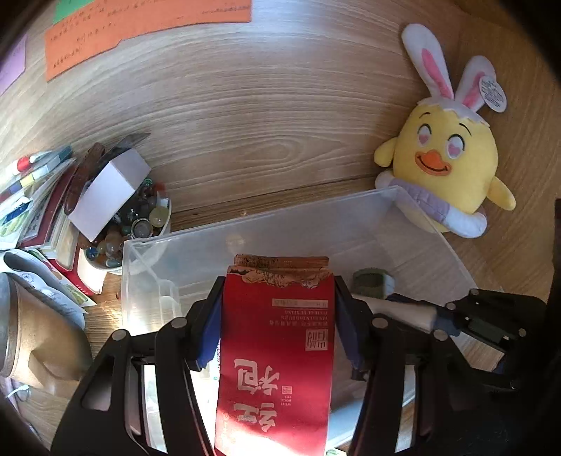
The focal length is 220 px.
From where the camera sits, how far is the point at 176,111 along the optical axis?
0.169 meters

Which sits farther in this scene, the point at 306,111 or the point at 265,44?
the point at 306,111

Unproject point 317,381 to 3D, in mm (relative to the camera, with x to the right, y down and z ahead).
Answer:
(18, 73, 82)

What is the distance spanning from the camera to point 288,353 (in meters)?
0.087

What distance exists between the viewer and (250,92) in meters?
0.182

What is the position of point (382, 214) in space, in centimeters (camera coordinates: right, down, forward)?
(11.3, -1.5, 22.0)

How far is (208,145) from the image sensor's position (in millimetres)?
209

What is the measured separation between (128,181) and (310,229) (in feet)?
0.524

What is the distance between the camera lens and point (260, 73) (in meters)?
0.170

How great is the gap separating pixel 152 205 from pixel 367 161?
0.977 feet

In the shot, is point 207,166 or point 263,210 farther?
point 263,210

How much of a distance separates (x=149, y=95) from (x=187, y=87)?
0.037 metres

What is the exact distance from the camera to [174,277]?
17.7 cm

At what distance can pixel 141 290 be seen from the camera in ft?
0.421

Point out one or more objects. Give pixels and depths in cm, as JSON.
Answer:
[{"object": "red tea packet", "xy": [276, 350], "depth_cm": 8.7}]

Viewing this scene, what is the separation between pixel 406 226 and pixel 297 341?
17.4 centimetres

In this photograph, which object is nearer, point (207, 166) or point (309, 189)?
point (207, 166)

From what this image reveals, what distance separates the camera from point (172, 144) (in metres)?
0.192
